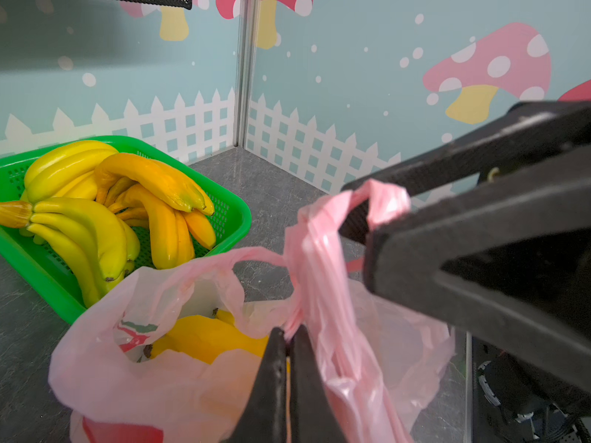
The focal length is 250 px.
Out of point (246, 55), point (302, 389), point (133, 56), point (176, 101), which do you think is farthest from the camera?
point (246, 55)

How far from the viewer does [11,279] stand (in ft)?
1.11

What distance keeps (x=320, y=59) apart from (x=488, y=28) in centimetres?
33.1

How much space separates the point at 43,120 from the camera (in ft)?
1.31

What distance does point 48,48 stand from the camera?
36.6cm

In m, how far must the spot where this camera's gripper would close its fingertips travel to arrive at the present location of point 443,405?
0.39

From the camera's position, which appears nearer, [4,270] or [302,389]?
[302,389]

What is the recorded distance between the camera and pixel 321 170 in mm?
742

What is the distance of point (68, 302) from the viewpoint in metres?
0.24

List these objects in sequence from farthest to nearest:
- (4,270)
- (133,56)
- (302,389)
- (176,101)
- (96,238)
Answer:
(176,101), (133,56), (4,270), (96,238), (302,389)

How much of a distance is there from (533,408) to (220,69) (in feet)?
2.85

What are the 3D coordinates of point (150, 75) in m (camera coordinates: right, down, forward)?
(-0.312, -0.294, 0.513)

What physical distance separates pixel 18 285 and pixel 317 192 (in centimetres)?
59.4

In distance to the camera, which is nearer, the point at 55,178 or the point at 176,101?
the point at 55,178

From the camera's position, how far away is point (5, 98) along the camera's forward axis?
352 mm

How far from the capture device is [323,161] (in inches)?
28.60

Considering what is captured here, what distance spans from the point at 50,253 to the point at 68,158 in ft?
0.46

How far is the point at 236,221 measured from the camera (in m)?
0.42

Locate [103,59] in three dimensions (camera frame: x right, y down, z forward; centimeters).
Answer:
(-35.1, -27.7, 43.1)

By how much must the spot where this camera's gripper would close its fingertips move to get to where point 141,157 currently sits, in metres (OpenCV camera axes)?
(-0.233, -0.140, 0.273)

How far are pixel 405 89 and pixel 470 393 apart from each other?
0.54m

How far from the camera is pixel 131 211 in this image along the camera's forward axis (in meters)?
0.41

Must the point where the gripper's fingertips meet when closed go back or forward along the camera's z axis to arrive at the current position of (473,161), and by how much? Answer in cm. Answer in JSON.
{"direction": "back", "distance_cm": 2.1}

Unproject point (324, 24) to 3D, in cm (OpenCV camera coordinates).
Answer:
(6.8, -43.2, 57.1)

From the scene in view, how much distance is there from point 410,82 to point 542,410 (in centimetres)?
55.7

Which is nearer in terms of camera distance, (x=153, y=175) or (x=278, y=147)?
(x=153, y=175)

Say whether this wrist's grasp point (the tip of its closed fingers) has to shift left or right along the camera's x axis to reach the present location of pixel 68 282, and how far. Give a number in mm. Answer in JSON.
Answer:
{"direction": "left", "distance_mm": 318}
